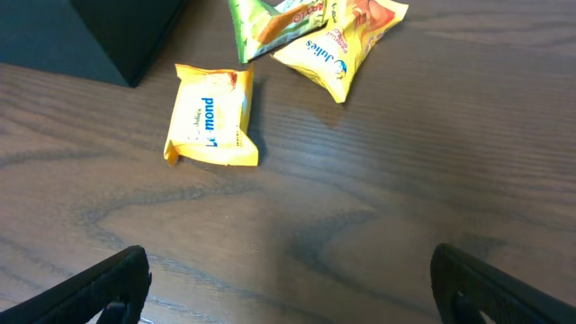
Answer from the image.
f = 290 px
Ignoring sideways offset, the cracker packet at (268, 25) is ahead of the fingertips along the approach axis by 18cm.
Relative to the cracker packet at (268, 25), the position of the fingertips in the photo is lower.
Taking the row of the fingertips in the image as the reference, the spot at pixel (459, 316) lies below it.
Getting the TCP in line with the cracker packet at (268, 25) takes 1cm left and 7cm up.
